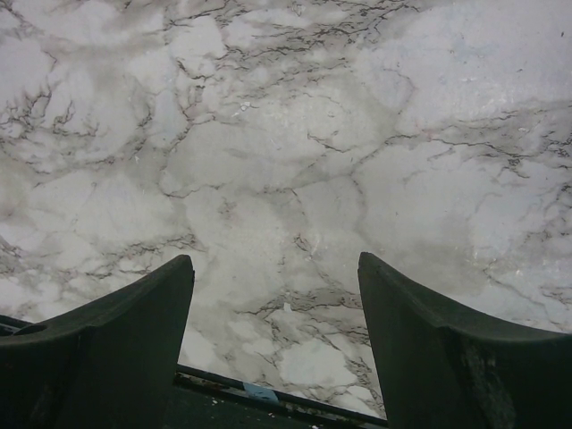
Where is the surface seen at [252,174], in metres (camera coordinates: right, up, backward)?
(-0.025, 0.030, -0.250)

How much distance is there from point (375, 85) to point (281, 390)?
0.765ft

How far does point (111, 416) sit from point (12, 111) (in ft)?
1.120

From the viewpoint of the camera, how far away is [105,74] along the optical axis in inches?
10.77

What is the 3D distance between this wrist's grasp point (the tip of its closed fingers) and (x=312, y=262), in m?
0.101

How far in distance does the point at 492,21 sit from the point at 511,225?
114 mm

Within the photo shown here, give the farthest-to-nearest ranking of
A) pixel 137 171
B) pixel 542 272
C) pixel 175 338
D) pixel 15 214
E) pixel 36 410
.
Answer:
pixel 15 214 → pixel 137 171 → pixel 542 272 → pixel 175 338 → pixel 36 410

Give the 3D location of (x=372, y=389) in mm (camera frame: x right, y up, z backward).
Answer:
(60, -124, -250)

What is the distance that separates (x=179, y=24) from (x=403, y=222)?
0.680 feet

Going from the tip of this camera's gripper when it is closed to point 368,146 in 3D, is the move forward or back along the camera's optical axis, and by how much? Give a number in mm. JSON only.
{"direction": "forward", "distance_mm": 72}

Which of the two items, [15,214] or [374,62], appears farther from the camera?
[15,214]

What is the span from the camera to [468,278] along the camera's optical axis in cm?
21.7

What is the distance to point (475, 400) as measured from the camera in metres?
0.061

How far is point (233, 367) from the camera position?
0.935ft

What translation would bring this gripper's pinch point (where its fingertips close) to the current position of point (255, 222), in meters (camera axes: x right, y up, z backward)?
(-0.018, 0.016, -0.107)

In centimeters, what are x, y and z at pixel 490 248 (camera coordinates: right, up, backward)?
(12.2, -1.9, -21.0)

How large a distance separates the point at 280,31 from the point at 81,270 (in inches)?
10.53

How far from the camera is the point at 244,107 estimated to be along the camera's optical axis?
0.243 metres

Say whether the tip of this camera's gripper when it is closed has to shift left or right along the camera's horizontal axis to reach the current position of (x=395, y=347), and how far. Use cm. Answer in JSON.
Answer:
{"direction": "right", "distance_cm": 3.6}

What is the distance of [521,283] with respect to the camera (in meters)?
0.208

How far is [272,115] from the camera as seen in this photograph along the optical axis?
23.8 centimetres

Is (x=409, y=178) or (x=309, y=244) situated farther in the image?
(x=309, y=244)

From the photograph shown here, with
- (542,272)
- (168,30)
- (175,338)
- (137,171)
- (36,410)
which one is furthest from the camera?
(137,171)

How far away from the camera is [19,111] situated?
1.014ft

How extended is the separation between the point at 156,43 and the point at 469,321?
271 millimetres

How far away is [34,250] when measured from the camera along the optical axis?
1.099 feet

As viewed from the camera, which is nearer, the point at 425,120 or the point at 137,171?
the point at 425,120
